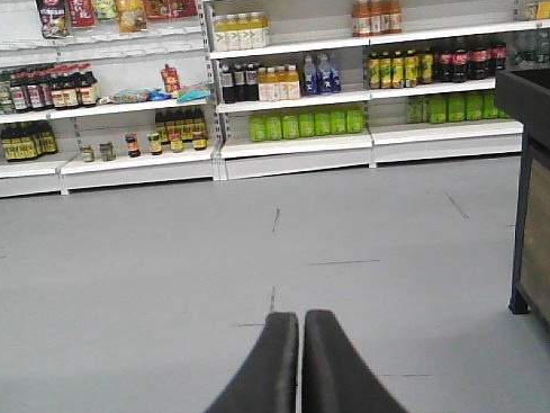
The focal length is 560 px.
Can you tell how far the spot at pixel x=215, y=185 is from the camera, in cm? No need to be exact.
323 centimetres.

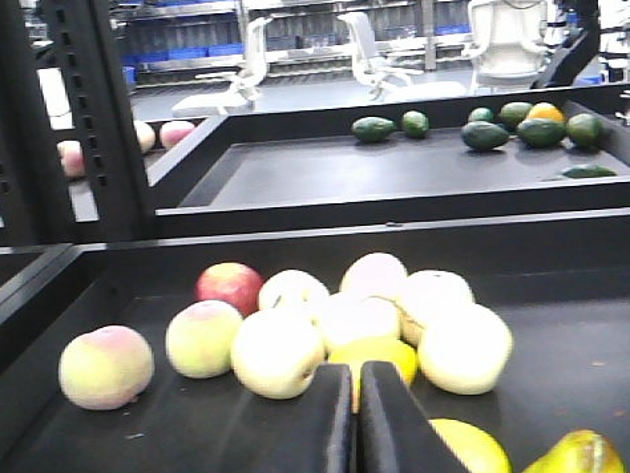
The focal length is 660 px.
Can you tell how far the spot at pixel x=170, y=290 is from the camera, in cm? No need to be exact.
87 centimetres.

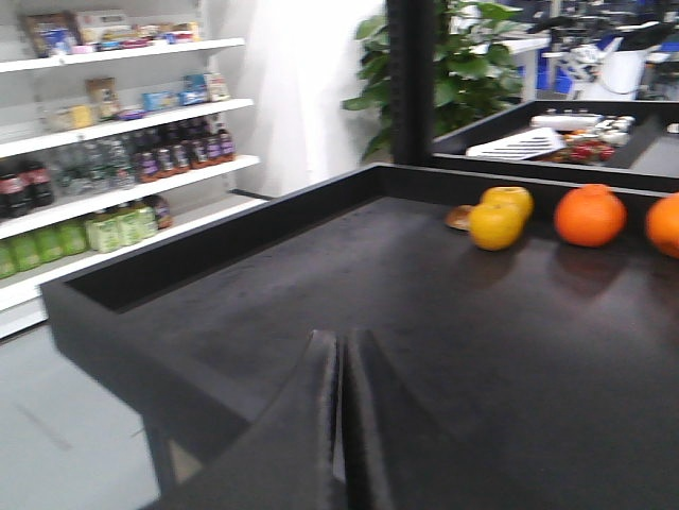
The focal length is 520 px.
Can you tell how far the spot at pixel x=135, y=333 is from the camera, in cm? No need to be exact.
56 centimetres.

